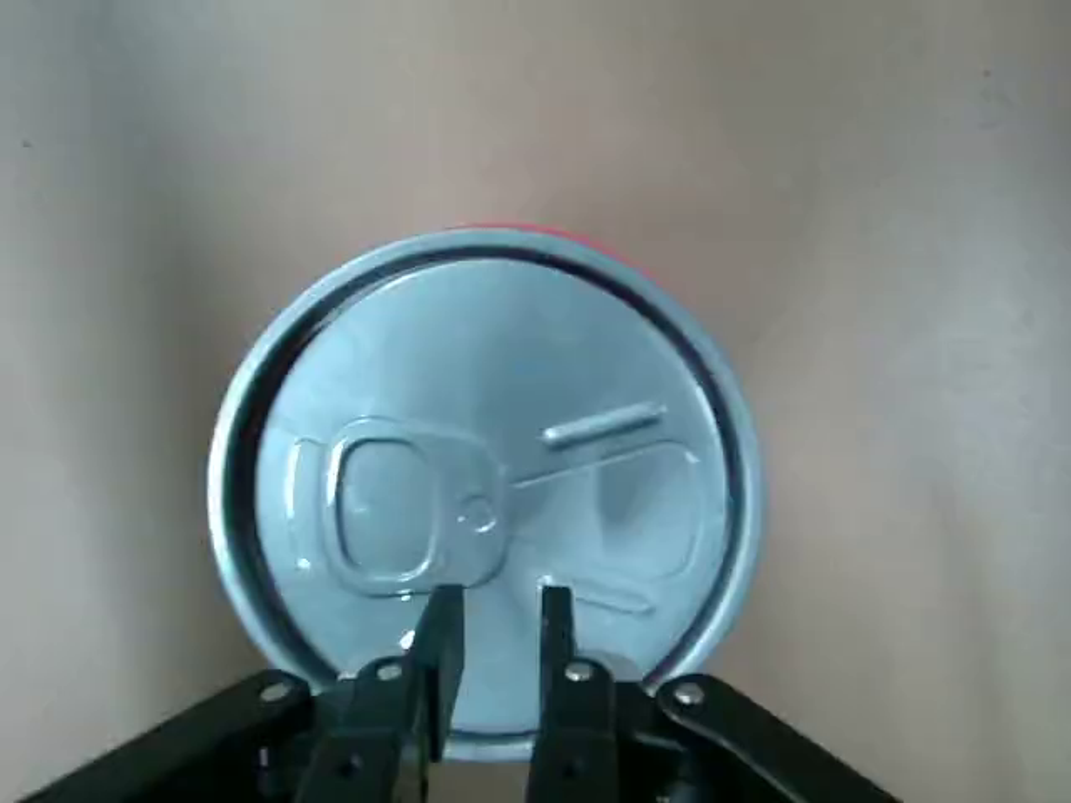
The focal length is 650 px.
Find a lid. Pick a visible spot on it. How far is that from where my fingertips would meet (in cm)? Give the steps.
Where the fingertips would meet: at (504, 621), depth ~ 15.6 cm
Lid: at (486, 410), depth ~ 19.9 cm
Forward = object depth - fingertip depth = 19.9 - 15.6 = 4.3 cm
Right of the fingertips ~ -0.8 cm
Down from the fingertips ~ -5.1 cm
Distance = sqrt(forward**2 + right**2 + down**2) = sqrt(4.3**2 + (-0.8)**2 + (-5.1)**2) = 6.7 cm
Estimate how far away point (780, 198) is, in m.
0.382
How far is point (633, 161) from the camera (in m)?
0.381
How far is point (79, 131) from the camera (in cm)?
38.4
